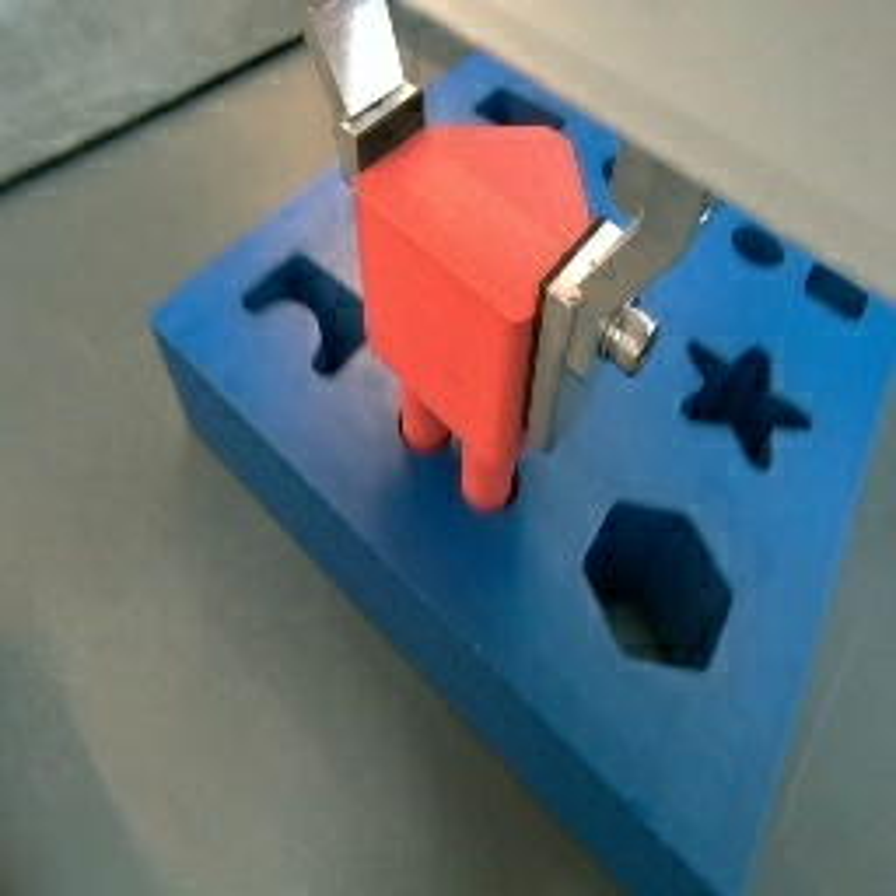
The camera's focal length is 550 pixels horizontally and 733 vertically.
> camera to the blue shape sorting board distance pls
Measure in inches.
7.9
